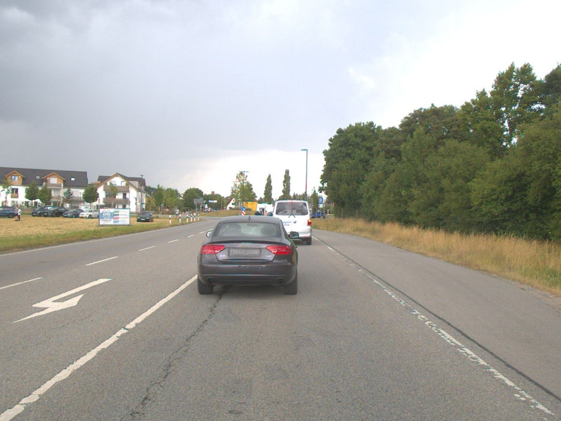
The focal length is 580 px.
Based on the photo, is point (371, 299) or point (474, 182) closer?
point (371, 299)

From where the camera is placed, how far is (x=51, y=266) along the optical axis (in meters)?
16.0

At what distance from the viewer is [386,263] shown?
17848 mm

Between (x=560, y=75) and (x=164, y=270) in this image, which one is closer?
(x=164, y=270)

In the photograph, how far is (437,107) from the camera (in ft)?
219

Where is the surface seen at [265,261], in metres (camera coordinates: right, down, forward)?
(-0.24, 0.81, 9.75)

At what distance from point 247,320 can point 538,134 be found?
64.7 ft

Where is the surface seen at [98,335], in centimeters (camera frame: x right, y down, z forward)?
(-222, 145, 715)

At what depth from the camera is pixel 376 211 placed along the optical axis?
4926 cm

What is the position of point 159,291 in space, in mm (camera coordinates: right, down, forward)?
(-2288, 1461, 11099)

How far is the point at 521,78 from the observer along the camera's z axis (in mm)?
45159

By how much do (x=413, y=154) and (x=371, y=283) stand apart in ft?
105

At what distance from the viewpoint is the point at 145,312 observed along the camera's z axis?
29.0 ft

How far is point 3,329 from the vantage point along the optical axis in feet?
24.9

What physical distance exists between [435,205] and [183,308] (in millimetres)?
33012

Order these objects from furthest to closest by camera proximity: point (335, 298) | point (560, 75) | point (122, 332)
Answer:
point (560, 75) > point (335, 298) > point (122, 332)

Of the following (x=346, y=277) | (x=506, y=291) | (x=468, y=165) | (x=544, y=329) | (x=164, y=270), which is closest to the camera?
(x=544, y=329)

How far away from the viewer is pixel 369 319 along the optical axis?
8.29 m

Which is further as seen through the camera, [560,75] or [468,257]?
[560,75]

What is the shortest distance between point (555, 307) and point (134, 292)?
25.0 feet

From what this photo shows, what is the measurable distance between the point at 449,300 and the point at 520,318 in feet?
5.74

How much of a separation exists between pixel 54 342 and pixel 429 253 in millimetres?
19558

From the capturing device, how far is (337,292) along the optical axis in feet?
35.9
